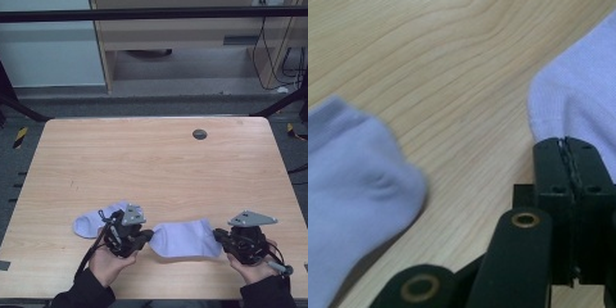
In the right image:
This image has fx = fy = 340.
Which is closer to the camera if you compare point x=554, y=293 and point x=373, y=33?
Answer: Point x=554, y=293, by the look of it.
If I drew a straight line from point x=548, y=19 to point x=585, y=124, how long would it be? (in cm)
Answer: Roughly 8.8 cm in a straight line.
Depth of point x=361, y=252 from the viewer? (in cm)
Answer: The camera is 14.7 cm from point x=361, y=252.
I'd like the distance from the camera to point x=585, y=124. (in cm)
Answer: That's 14.8 cm.
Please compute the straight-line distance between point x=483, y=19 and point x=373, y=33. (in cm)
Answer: Around 6.4 cm.
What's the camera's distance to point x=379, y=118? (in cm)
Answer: Estimated at 18.0 cm.
